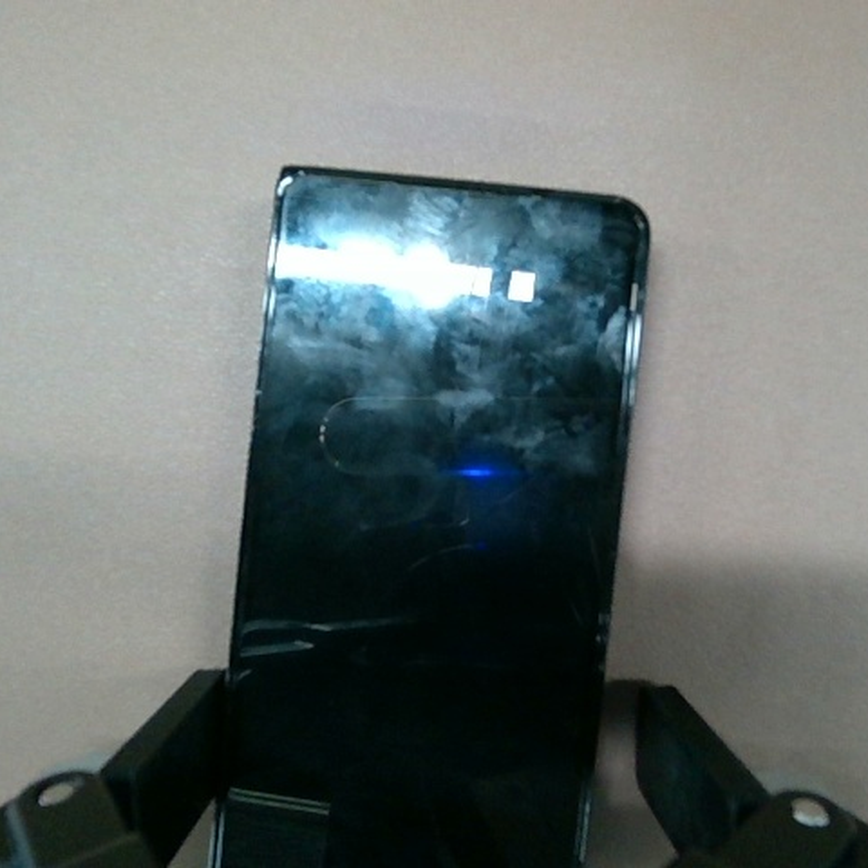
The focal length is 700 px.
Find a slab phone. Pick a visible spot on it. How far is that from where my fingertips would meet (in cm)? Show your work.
Where the fingertips would meet: pixel (448, 691), depth ≈ 16.4 cm
Slab phone: pixel (438, 525), depth ≈ 12.8 cm
Ahead = object depth − fingertip depth = 12.8 − 16.4 = -3.6 cm
Right of the fingertips ≈ 0.1 cm
Down from the fingertips ≈ -4.4 cm
Straight-line distance = √(ahead² + right² + down²) = √((-3.6)² + 0.1² + (-4.4)²) = 5.7 cm
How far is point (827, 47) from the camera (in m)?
0.145
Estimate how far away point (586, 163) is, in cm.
14.6
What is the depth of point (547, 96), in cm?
14.7
